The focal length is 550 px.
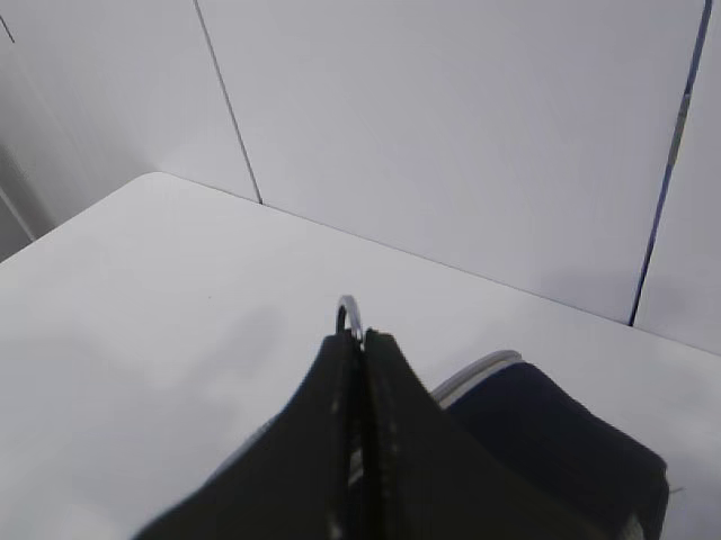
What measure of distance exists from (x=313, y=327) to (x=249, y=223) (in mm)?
192

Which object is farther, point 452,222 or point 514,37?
point 452,222

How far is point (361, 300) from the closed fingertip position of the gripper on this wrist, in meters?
0.373

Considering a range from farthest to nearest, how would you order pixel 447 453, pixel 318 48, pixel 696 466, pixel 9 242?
1. pixel 9 242
2. pixel 318 48
3. pixel 696 466
4. pixel 447 453

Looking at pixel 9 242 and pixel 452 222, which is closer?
pixel 452 222

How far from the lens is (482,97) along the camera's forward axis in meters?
0.381

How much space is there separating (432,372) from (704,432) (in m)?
0.177

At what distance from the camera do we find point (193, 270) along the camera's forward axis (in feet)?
1.870

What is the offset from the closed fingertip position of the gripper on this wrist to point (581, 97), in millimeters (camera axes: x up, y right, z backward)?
(119, 136, -221)

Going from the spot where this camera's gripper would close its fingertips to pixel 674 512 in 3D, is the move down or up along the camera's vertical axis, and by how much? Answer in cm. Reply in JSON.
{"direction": "down", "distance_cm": 12.3}

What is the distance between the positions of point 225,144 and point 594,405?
1.513 ft

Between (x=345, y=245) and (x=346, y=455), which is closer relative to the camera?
(x=346, y=455)

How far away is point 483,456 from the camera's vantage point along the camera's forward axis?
0.073m

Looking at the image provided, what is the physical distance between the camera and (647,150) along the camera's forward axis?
0.336m

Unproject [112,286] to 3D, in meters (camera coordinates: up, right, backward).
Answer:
(-0.038, -0.260, -0.576)

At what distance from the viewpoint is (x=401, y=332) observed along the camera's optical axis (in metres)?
0.457

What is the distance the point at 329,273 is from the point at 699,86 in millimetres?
333

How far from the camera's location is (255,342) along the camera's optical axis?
47.9 cm

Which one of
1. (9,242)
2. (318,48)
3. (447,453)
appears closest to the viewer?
(447,453)

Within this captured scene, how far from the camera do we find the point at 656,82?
0.313 m

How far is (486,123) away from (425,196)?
0.334 ft

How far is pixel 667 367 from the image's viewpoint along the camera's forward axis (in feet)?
1.273

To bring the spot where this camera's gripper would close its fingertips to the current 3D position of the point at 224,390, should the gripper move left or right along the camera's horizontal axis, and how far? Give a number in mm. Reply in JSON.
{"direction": "left", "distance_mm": 109}

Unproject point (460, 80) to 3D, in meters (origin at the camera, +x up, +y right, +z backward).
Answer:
(0.117, 0.067, -0.384)

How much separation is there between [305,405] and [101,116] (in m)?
0.824

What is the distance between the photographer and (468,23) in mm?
360

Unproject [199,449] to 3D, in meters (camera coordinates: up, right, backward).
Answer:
(-0.147, -0.119, -0.408)
